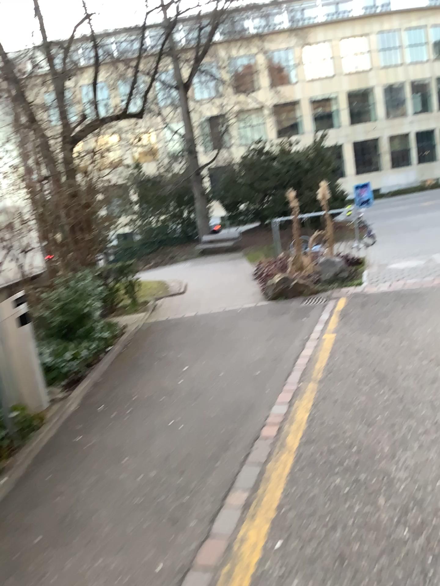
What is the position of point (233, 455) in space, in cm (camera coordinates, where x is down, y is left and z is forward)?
(108, -9, 309)

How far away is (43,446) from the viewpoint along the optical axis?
3604 millimetres

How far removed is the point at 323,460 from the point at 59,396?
8.56ft

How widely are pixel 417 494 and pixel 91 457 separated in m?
2.08

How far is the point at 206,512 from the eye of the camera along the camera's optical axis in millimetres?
2529

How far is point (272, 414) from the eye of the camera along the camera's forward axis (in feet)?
11.8

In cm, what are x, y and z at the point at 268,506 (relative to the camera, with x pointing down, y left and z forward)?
(113, -25, 249)

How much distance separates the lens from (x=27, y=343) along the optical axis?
4.19 meters

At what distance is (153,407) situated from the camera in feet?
13.5

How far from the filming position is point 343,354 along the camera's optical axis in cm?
465

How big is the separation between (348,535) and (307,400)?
161cm

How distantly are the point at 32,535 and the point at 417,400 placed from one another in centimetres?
257

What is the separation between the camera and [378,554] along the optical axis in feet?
6.62

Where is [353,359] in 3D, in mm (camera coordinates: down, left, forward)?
(671, -1234, 4473)

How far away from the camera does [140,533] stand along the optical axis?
2.42m

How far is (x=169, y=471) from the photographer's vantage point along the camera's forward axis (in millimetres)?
2998
